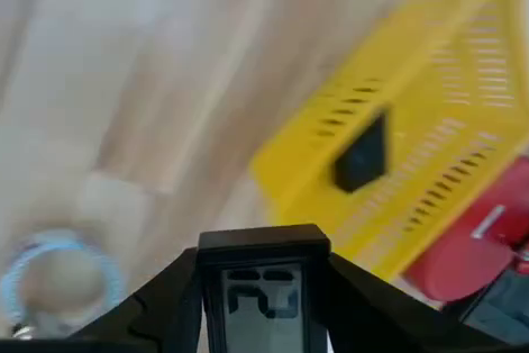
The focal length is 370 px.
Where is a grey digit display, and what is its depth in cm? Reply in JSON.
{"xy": [261, 288], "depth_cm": 9.0}
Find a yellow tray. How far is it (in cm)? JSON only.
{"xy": [437, 73], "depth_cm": 22.2}
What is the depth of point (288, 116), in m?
0.21
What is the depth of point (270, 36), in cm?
18.6
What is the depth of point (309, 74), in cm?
20.5
